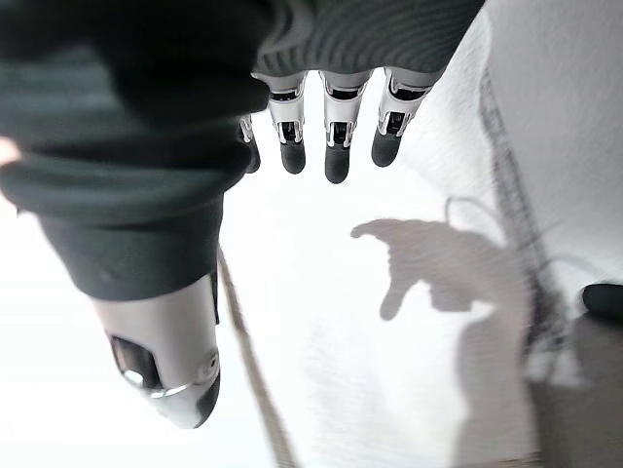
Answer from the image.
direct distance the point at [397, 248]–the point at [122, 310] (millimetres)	288
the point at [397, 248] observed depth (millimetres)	315
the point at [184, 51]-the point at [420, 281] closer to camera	point at [184, 51]
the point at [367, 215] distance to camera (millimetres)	318
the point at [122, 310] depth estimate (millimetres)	64
